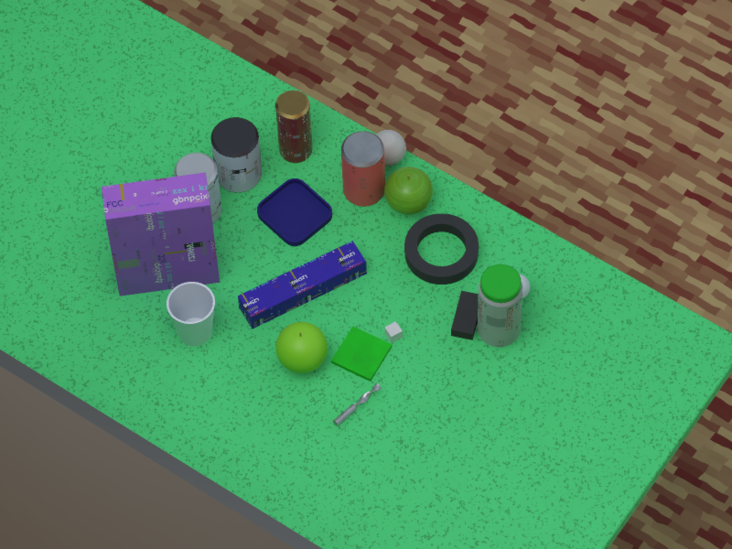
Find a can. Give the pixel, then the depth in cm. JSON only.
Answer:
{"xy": [294, 126], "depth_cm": 442.6}

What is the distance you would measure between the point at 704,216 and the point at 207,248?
1323 mm

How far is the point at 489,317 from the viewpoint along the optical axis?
4272 millimetres

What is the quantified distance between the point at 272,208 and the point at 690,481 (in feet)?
3.368

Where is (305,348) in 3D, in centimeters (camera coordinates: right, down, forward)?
(-9.1, 11.0, 427.4)

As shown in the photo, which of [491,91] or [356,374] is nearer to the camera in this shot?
[356,374]

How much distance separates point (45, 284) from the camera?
4.418 metres

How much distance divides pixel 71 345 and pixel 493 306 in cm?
65.0

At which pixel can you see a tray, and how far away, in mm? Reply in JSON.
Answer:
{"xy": [295, 211], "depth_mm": 4471}

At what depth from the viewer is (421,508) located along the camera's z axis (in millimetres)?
4212

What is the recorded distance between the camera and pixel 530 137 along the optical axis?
541.5cm

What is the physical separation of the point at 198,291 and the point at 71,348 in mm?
215

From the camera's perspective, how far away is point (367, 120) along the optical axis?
544.2 cm

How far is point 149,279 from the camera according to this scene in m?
4.373

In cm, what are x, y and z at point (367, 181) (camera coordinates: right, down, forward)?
(0.2, -14.3, 441.1)

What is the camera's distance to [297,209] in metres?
4.473

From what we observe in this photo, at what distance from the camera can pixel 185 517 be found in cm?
386.1

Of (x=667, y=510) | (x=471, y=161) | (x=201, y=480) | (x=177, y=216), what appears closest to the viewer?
(x=201, y=480)

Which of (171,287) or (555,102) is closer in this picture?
(171,287)
